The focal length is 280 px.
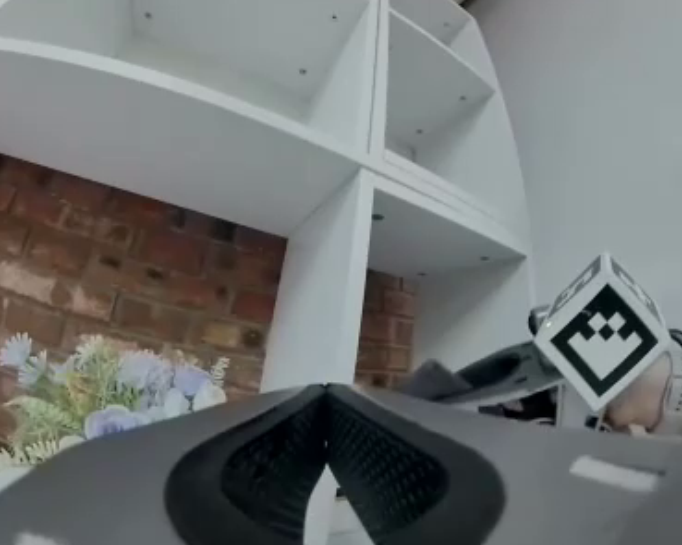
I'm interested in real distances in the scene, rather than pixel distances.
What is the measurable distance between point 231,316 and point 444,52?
1.930 ft

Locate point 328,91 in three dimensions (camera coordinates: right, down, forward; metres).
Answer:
(-0.018, -0.282, 0.382)

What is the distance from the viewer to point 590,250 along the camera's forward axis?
543 millimetres

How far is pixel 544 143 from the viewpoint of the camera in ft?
2.242

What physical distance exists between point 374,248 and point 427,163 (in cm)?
33.2

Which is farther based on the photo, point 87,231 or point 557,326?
point 87,231

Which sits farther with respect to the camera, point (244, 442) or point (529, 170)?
point (529, 170)

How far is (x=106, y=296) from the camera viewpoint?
0.360 meters

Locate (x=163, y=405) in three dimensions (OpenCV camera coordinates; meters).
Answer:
(-0.152, 0.119, 0.207)

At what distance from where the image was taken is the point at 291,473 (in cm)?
8.6

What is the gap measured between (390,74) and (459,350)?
0.503m

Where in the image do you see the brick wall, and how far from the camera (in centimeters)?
(109, 265), 36.9 centimeters

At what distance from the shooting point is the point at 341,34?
375mm

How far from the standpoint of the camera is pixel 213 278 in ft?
1.473

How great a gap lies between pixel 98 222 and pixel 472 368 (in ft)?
1.848

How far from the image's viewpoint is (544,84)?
688 millimetres

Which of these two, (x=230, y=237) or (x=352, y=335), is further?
(x=230, y=237)

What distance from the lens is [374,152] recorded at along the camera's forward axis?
248 mm
